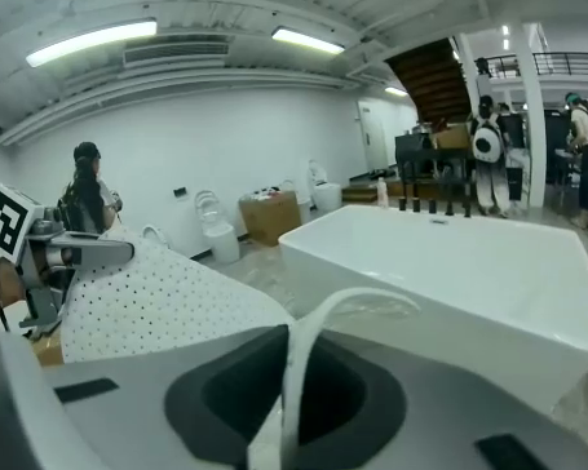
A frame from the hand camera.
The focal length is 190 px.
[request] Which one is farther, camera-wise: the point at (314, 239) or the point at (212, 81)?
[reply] the point at (212, 81)
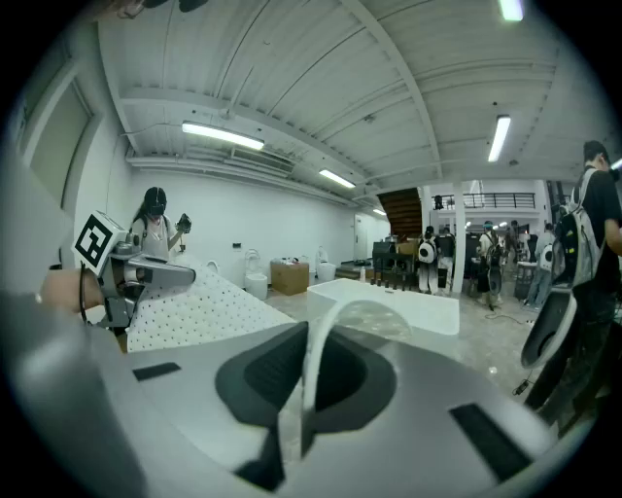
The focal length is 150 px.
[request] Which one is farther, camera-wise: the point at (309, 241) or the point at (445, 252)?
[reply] the point at (309, 241)
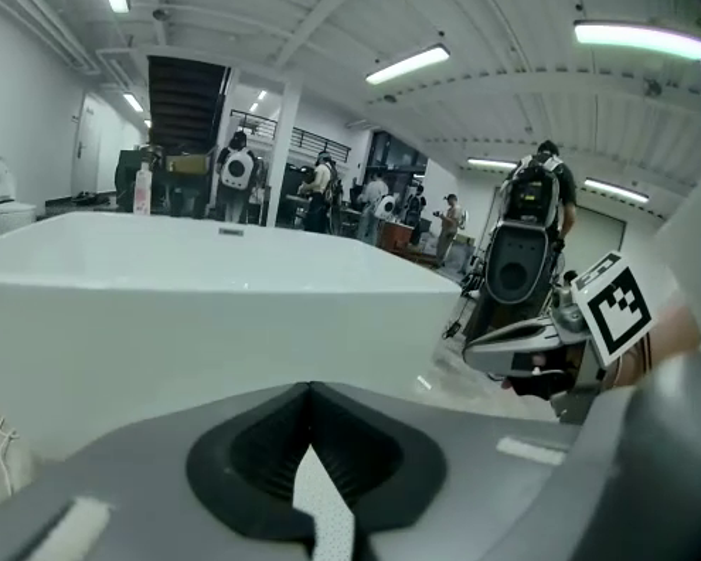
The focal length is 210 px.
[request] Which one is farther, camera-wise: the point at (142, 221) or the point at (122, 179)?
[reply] the point at (122, 179)
